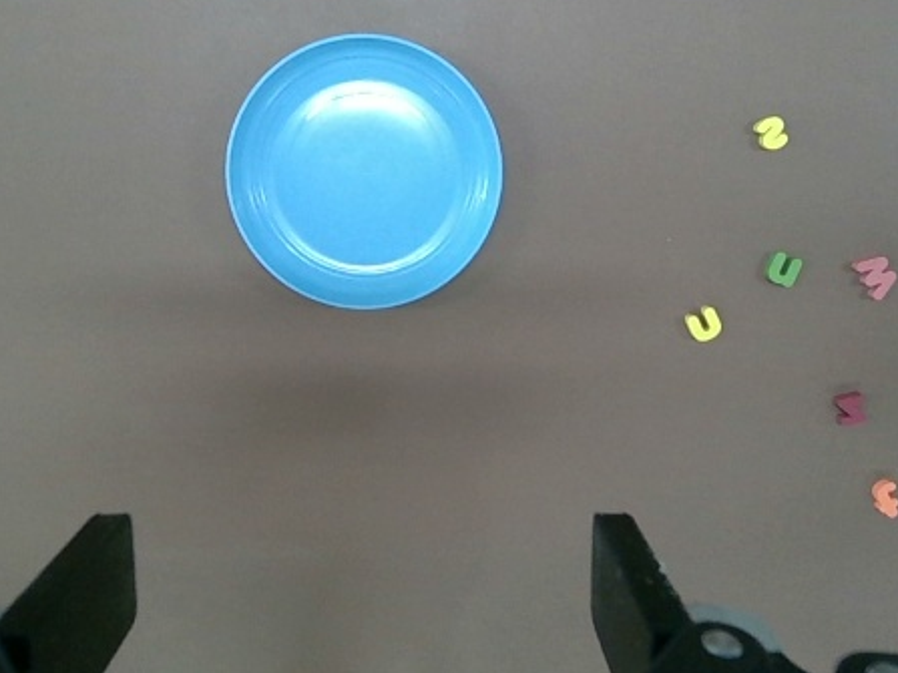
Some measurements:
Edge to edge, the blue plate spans 20.0 centimeters.
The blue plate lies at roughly 57.6 centimeters from the camera.
